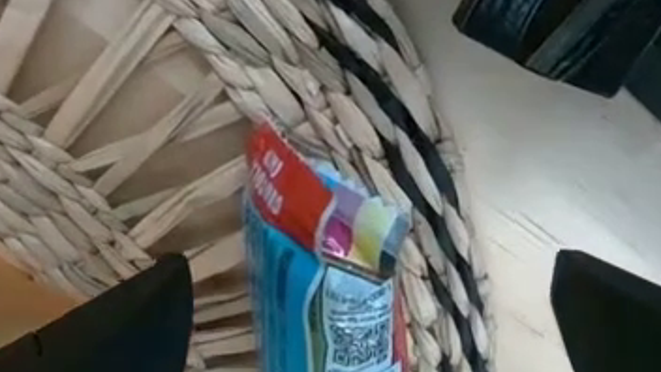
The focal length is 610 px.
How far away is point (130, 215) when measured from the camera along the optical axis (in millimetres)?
120

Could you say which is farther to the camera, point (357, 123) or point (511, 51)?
point (357, 123)

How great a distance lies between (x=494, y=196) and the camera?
4.72 inches

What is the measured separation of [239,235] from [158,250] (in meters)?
0.02

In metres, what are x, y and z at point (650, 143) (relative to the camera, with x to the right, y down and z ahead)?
(0.060, -0.008, 0.114)

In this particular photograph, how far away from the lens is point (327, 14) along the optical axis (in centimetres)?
10.0

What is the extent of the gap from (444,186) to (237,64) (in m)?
0.04

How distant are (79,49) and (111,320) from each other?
50 millimetres

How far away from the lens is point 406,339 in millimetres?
125

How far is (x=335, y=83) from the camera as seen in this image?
0.349 ft

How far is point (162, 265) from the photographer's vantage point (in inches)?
3.93

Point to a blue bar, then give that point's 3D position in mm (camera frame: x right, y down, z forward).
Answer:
(331, 354), at (0, 27, 97)

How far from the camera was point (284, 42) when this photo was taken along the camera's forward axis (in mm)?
103

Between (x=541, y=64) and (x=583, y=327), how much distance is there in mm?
43

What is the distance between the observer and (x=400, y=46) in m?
0.10

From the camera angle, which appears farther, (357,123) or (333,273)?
(357,123)

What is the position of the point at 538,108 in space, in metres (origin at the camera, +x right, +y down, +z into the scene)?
(0.037, -0.014, 0.110)
